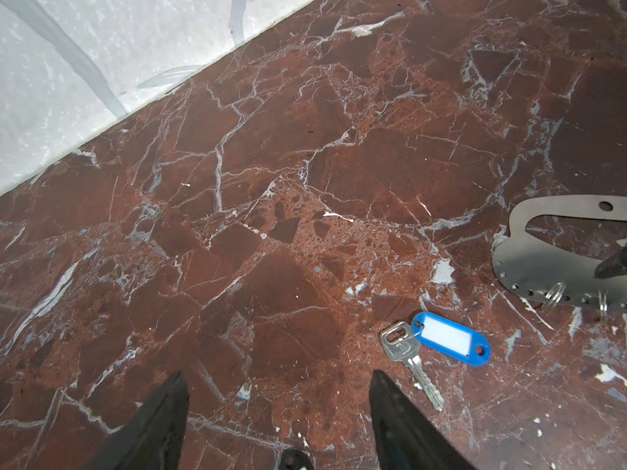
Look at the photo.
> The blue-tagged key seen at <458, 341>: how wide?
22 mm wide.
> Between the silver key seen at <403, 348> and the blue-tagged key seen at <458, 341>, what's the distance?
Straight line: 36 mm.
